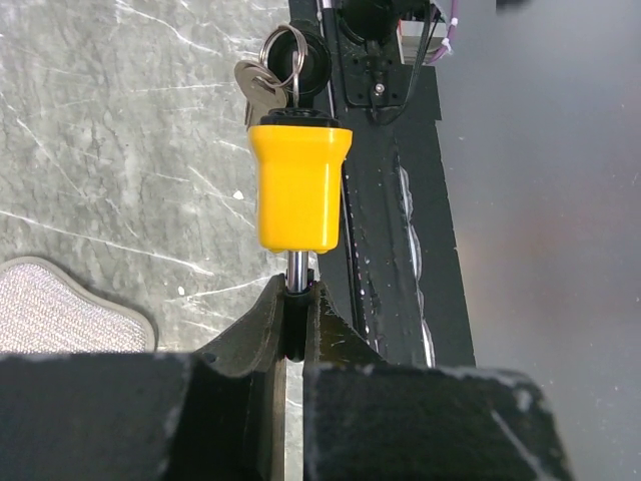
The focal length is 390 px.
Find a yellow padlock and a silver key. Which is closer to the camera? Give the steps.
Yellow padlock: pixel (301, 145), depth ≈ 10.2 cm
Silver key: pixel (263, 97), depth ≈ 13.6 cm
Compare the depths: 10.2 < 13.6
Closer to the camera: yellow padlock
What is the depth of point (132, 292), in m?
0.357
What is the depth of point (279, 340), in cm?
8.9
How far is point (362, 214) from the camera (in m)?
0.413
